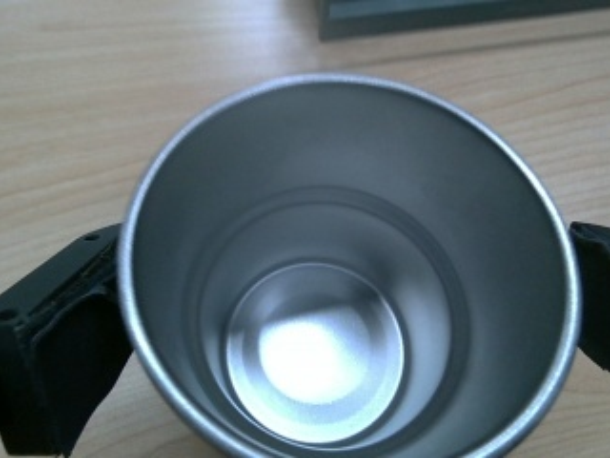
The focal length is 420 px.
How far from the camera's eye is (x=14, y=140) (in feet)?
0.596

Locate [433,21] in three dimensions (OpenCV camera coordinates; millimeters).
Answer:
(72, -116, 230)

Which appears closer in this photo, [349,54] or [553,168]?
[553,168]

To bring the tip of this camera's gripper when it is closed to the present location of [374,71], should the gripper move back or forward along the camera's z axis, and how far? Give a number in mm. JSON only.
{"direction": "forward", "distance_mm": 103}

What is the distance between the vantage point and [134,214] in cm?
6.4

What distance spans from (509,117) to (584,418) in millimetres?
137

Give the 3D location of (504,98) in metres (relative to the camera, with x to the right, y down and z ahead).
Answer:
(0.102, -0.067, 0.210)

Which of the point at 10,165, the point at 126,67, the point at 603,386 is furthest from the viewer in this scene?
the point at 126,67

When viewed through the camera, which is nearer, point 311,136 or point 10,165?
point 311,136

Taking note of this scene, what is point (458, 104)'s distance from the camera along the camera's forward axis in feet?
0.676

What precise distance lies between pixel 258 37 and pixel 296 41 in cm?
2.1

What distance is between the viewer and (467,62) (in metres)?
0.221

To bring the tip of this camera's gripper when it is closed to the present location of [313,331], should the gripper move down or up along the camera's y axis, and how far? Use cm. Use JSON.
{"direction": "down", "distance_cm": 2.6}

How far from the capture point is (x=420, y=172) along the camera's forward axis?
8.7 centimetres

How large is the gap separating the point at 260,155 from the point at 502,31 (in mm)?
212

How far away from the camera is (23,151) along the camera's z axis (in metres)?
0.179

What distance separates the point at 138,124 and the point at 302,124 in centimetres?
12.2

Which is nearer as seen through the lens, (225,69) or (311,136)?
(311,136)

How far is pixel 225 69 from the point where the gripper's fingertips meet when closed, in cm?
13.8

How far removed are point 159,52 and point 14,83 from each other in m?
0.069

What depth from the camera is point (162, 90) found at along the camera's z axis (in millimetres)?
200

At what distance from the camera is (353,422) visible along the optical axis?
101 millimetres

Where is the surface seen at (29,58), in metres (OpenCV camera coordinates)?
(-0.138, -0.086, 0.207)

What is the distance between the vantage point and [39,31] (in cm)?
21.7

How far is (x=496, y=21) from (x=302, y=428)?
0.808ft

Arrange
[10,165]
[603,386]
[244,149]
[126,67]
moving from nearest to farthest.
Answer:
[244,149], [603,386], [10,165], [126,67]

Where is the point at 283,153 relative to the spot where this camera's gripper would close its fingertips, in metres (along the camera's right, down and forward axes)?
(-0.016, -0.020, -0.012)
